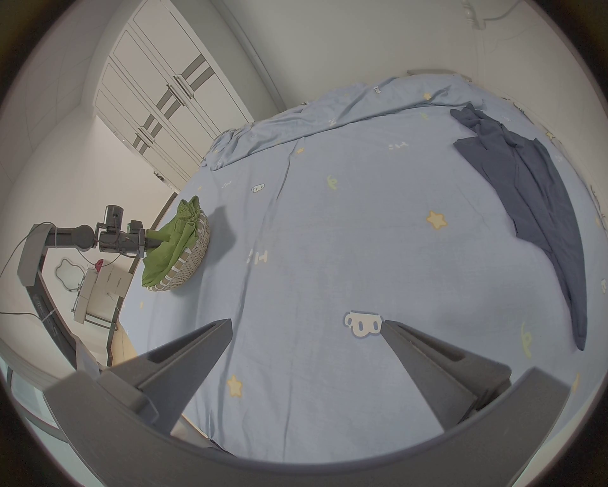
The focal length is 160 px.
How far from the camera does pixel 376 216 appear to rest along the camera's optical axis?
271mm

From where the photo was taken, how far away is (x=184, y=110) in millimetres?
913

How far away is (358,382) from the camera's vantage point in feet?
0.521

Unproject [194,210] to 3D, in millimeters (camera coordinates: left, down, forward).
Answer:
(313, -95, 410)

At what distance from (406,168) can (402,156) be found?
0.160 ft

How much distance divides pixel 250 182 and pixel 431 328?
583 mm

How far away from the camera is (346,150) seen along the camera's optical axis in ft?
1.341

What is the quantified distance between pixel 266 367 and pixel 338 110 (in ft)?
2.490

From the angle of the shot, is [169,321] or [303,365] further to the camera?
[169,321]

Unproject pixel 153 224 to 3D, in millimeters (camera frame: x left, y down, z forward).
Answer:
(2935, -380, 2479)

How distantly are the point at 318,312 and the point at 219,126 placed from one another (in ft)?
4.954

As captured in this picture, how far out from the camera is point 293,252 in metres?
0.300

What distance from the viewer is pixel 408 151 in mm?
321

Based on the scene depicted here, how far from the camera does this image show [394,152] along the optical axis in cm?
33.4

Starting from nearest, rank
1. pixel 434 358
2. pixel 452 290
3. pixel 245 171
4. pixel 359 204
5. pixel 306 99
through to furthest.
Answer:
pixel 434 358 → pixel 452 290 → pixel 359 204 → pixel 245 171 → pixel 306 99

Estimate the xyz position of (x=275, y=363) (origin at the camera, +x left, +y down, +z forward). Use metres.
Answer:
(0.043, 0.178, 0.209)

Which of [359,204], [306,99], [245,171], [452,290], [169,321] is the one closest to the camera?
[452,290]

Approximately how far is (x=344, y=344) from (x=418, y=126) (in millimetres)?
575

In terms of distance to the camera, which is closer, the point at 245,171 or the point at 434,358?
the point at 434,358

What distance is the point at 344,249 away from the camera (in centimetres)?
26.4

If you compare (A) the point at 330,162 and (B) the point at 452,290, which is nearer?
(B) the point at 452,290

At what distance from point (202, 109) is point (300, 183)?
4.251 ft

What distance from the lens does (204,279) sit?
0.362m
